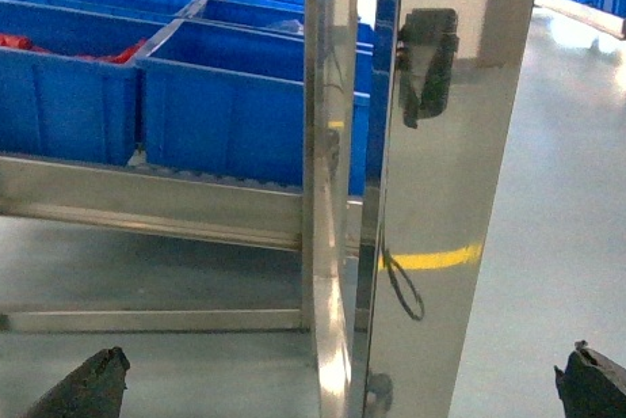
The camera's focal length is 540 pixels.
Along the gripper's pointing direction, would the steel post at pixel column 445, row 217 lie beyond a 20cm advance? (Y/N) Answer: N
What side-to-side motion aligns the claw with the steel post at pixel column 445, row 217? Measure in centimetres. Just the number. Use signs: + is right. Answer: 4.3
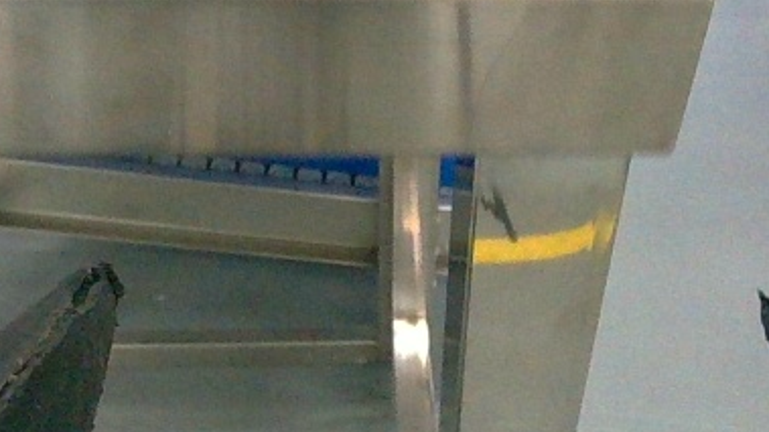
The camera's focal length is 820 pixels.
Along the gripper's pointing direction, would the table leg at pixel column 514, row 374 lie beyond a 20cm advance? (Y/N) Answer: N
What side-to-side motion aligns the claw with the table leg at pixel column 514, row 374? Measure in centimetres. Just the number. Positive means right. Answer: 3.4
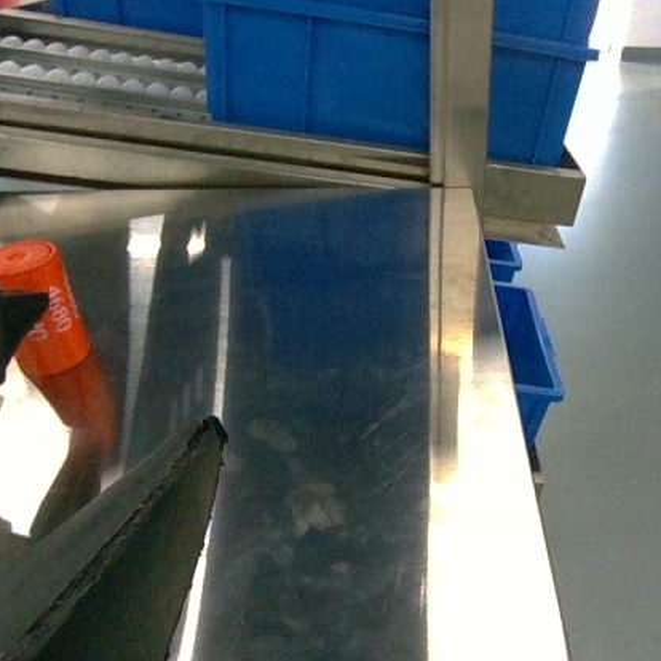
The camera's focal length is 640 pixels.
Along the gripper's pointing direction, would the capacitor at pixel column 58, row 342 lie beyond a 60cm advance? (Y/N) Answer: N
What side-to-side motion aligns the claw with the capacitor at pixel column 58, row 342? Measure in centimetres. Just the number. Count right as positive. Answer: -26.0
